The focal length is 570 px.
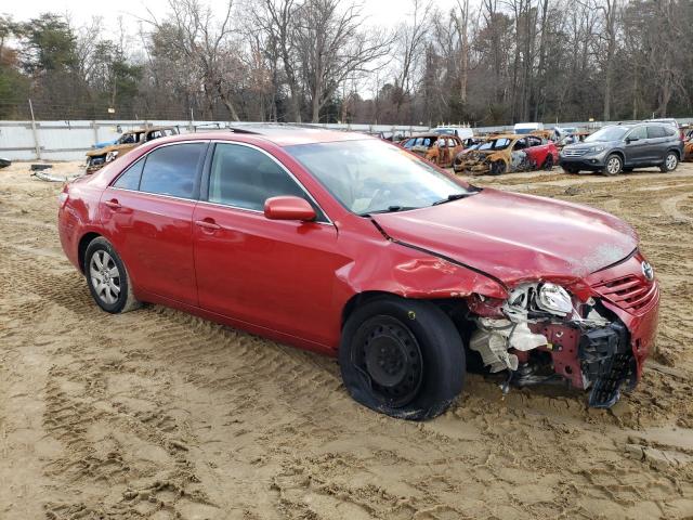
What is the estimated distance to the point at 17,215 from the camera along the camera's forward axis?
1147cm

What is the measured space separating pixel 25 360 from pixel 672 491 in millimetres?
4124

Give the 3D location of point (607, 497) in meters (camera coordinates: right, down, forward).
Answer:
(1.16, 1.06, 2.55)

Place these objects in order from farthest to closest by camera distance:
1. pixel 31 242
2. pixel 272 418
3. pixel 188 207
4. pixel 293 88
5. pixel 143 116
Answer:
pixel 293 88, pixel 143 116, pixel 31 242, pixel 188 207, pixel 272 418

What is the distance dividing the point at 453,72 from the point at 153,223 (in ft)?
186

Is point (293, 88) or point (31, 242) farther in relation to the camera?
point (293, 88)

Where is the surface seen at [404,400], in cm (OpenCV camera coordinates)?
(32, 77, 317)

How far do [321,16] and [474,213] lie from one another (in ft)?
133

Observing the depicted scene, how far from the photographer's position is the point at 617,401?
3.29 meters

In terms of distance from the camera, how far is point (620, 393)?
338 centimetres

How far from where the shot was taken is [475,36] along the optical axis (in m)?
55.8

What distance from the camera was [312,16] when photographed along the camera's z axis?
4044 centimetres

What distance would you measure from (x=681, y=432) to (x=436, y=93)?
187 feet

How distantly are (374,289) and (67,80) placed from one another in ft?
154

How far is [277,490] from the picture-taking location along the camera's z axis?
266 cm

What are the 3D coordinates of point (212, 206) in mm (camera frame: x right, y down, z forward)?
(-934, -374, 4016)

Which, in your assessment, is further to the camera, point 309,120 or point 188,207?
point 309,120

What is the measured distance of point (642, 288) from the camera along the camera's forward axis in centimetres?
317

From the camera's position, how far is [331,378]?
375 cm

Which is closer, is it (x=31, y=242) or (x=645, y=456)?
(x=645, y=456)

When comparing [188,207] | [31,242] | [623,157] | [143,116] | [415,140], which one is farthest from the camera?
[143,116]

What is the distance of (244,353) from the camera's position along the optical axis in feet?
13.7

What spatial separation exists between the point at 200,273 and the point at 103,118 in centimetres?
3204
